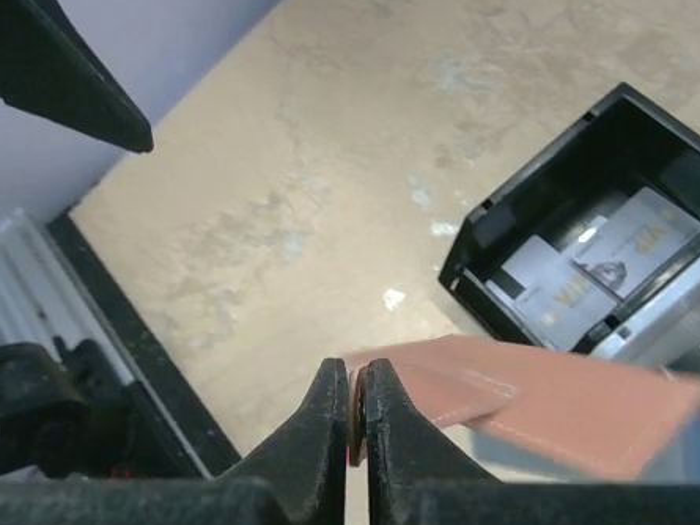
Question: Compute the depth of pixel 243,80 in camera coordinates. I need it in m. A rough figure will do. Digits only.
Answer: 0.65

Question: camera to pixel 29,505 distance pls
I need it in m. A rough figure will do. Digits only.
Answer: 0.03

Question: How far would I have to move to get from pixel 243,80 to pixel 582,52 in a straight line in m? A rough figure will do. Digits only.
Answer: 0.33

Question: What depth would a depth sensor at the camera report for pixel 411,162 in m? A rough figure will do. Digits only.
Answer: 0.54

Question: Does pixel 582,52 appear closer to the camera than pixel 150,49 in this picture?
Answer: yes

